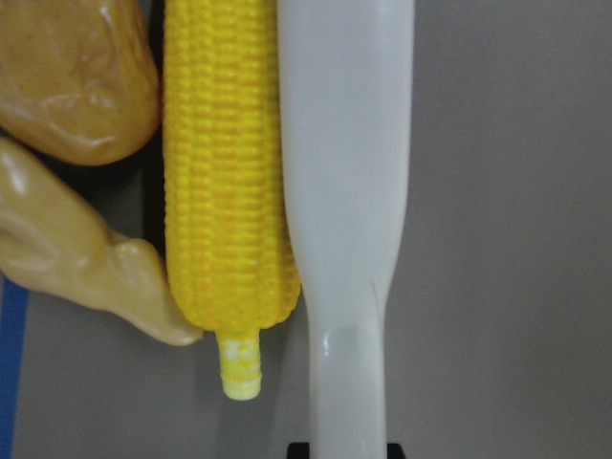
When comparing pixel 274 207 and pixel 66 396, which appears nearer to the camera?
pixel 274 207

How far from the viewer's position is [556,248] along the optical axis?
0.682ft

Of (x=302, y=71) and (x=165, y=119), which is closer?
(x=302, y=71)

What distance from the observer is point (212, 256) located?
0.469ft

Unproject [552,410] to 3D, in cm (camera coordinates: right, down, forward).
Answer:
(12.5, 9.3, 22.4)

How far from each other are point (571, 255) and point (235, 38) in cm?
18.0

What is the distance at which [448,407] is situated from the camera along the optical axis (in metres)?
0.217

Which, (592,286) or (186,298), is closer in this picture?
(186,298)

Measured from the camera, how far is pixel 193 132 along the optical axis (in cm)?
13.8

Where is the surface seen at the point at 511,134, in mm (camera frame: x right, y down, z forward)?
(90, -41, 195)

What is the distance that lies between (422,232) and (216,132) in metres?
0.105

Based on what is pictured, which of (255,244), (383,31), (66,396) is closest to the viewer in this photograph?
(383,31)

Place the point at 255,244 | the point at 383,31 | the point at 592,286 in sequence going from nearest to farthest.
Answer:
the point at 383,31 → the point at 255,244 → the point at 592,286

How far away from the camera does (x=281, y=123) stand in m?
0.131

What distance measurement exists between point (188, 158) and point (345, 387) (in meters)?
0.084

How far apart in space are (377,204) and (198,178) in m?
0.057

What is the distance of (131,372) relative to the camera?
19.3cm

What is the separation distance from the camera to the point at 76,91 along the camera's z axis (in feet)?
0.459

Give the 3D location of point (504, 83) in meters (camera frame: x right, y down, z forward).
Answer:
(0.085, -0.062, 0.190)

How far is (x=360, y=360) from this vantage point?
0.407 feet

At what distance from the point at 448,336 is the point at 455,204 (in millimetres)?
63

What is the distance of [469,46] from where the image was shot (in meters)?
0.185

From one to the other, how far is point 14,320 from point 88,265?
0.060 metres
